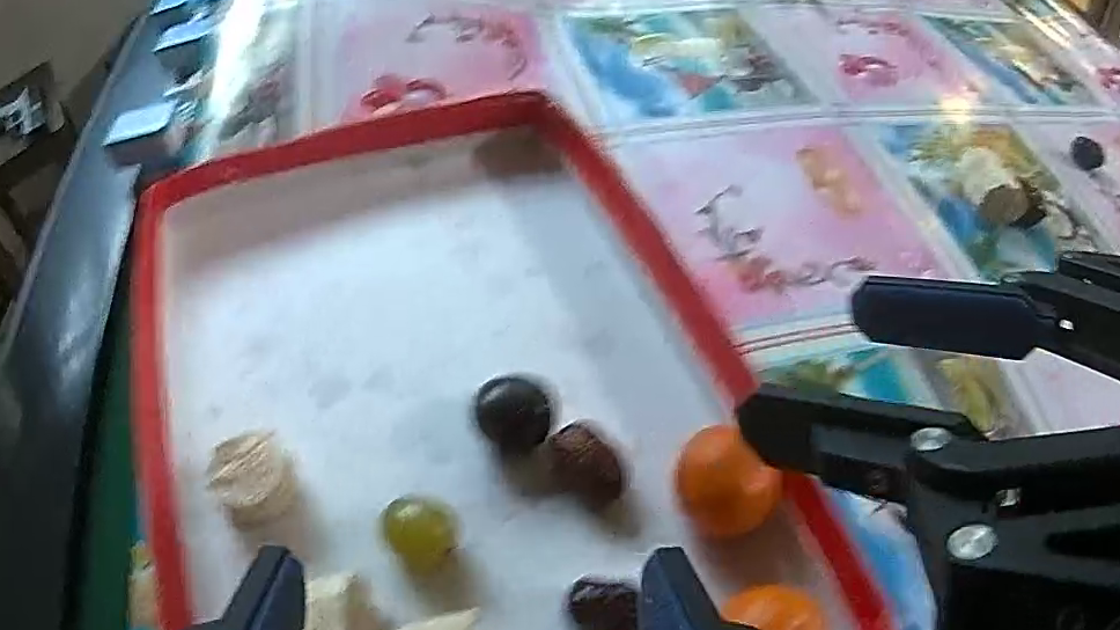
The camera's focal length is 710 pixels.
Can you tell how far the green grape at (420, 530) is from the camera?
about 21.4 cm
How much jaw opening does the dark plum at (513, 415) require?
about 2.8 cm
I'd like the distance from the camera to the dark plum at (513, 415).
about 23.6 cm
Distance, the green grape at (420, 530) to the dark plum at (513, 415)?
about 5.0 cm
